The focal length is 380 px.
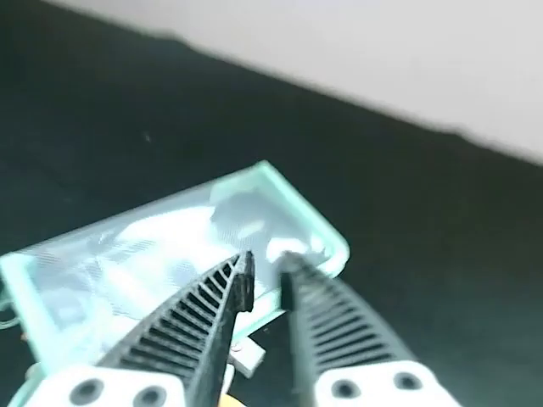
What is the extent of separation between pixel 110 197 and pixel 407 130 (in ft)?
1.269

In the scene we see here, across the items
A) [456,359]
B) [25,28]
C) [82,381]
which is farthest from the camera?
[25,28]

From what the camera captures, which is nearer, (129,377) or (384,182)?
(129,377)

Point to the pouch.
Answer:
(153, 253)

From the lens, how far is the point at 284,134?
0.482 meters

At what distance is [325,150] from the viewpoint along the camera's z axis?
470 mm

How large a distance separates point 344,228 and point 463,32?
0.291 meters

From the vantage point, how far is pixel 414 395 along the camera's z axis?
0.071m

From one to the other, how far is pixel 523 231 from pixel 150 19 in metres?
0.589

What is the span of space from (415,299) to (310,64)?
1.196 feet

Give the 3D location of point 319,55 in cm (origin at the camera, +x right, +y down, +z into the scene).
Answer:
(7.3, -20.0, 54.3)

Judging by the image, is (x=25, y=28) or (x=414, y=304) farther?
(x=25, y=28)

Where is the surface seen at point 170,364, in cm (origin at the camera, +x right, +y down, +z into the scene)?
(-2.1, 3.6, 8.3)

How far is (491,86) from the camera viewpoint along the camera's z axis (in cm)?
48.9

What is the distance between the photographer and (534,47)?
0.447 metres

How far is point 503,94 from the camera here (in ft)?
1.608

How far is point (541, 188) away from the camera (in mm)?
475

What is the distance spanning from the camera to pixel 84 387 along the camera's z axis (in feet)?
0.239
